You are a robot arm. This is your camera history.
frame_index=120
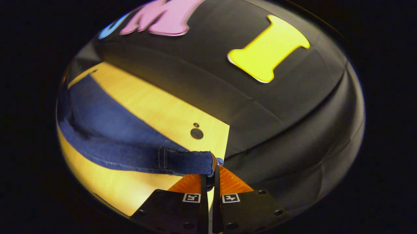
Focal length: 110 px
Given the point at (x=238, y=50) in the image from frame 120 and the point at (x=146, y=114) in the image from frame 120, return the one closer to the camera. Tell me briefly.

The point at (x=238, y=50) in the image from frame 120, it seems.

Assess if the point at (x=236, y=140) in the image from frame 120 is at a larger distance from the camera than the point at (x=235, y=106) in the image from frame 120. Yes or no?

Yes

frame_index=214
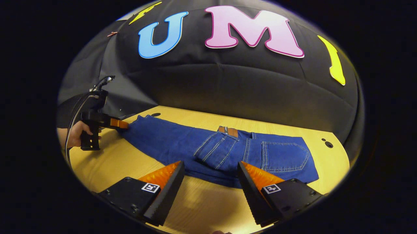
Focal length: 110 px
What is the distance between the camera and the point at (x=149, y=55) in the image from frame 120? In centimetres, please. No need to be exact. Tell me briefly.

It's roughly 31 centimeters from the lens.

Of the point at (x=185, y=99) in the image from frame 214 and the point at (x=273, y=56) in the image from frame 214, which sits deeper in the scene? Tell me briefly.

The point at (x=185, y=99) in the image from frame 214 is deeper.

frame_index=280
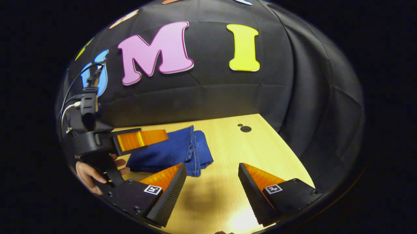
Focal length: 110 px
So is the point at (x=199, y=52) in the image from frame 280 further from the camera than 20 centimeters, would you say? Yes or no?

Yes

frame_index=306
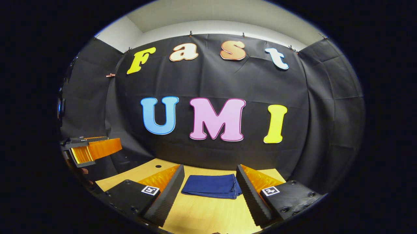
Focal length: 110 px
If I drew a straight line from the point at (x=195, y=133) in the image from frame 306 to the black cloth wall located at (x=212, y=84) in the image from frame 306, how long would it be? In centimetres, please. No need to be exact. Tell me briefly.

Somewhere around 40 centimeters.

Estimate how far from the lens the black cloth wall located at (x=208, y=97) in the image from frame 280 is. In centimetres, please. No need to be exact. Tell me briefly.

Around 48 centimeters.

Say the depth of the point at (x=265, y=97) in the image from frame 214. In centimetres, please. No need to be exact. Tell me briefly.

It's 35 centimeters away.

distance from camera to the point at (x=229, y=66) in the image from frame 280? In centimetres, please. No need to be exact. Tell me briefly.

38 centimeters or so.

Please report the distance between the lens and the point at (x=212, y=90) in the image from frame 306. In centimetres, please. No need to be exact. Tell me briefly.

Depth: 67 centimeters.

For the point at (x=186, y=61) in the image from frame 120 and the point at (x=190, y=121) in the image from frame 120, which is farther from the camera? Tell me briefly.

I'd go with the point at (x=190, y=121) in the image from frame 120.

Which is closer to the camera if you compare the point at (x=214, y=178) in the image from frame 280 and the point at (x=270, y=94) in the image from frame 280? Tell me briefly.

The closer one is the point at (x=214, y=178) in the image from frame 280.

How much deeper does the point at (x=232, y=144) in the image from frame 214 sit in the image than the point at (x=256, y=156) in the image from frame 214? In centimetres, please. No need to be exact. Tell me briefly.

Looks like 4 centimeters.

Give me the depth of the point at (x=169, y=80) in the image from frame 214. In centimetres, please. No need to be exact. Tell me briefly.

Around 46 centimeters.

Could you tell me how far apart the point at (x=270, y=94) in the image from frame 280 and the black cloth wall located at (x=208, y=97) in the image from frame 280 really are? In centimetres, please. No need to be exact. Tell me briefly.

roughly 34 centimeters

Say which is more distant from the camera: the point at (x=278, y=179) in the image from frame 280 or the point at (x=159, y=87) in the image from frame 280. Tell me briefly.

The point at (x=159, y=87) in the image from frame 280 is the more distant one.

